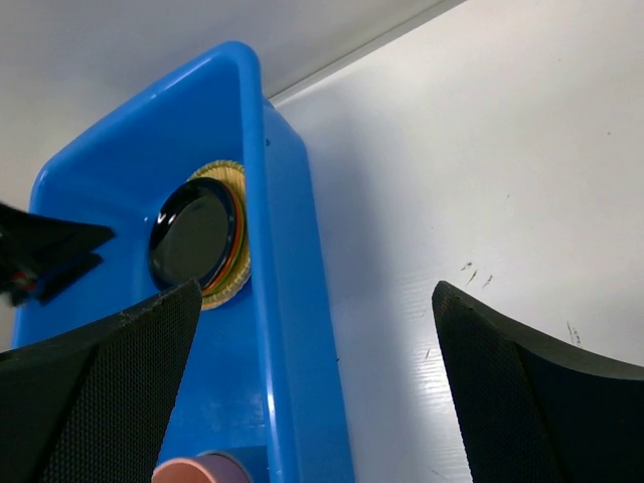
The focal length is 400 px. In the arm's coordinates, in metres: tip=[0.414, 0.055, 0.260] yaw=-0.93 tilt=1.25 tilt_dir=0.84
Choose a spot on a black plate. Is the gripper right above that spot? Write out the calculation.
Black plate: pixel (195, 223)
Spot straight below the gripper: (465, 336)
Offset right in the picture ≈ -0.300 m
Offset up in the picture ≈ 0.144 m
Picture right, in the arm's axes = (cos(yaw), sin(yaw)) = (cos(-0.93), sin(-0.93)) = (0.598, -0.802)
Picture up, in the arm's axes = (-sin(yaw), cos(yaw)) = (0.802, 0.598)
Move = offset right × picture right + offset up × picture up = -0.300 × (0.598, -0.802) + 0.144 × (0.802, 0.598) = (-0.064, 0.327) m
New position = tip + move = (0.414, 0.055) + (-0.064, 0.327) = (0.350, 0.382) m
Length of the move = √((-0.064)² + 0.327²) = 0.333 m
Lined up (within 0.02 m)? 0.333 ≥ 0.02, so no
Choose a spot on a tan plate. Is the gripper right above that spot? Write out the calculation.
Tan plate: pixel (228, 171)
Spot straight below the gripper: (465, 336)
Offset right in the picture ≈ -0.250 m
Offset up in the picture ≈ 0.202 m
Picture right, in the arm's axes = (cos(yaw), sin(yaw)) = (cos(-0.93), sin(-0.93)) = (0.598, -0.802)
Picture up, in the arm's axes = (-sin(yaw), cos(yaw)) = (0.802, 0.598)
Move = offset right × picture right + offset up × picture up = -0.250 × (0.598, -0.802) + 0.202 × (0.802, 0.598) = (0.013, 0.321) m
New position = tip + move = (0.414, 0.055) + (0.013, 0.321) = (0.427, 0.376) m
Length of the move = √(0.013² + 0.321²) = 0.321 m
Lined up (within 0.02 m)? 0.321 ≥ 0.02, so no
